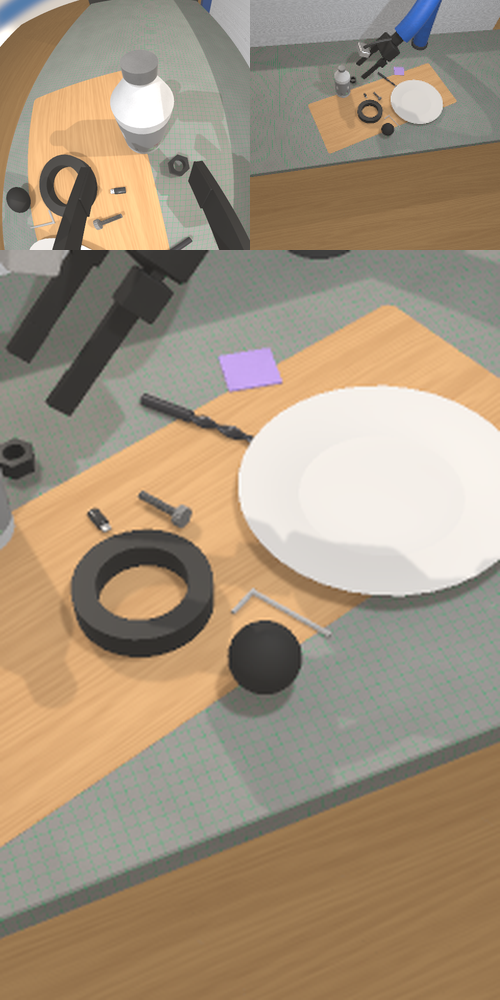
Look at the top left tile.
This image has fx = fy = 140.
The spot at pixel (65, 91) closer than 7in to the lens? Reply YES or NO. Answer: NO.
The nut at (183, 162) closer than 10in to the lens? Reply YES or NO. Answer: YES.
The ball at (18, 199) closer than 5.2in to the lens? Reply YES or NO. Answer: NO.
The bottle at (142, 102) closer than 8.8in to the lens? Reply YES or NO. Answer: YES.
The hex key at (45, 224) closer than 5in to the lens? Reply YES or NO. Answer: NO.
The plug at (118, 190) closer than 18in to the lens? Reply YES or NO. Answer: YES.
